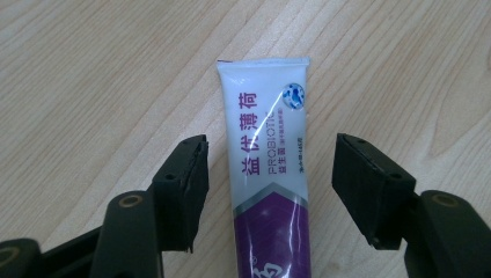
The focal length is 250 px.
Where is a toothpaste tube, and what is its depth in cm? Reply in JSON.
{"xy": [269, 174], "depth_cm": 11.3}
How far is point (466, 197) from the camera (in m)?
0.129
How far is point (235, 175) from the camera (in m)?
0.114
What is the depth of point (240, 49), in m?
0.133
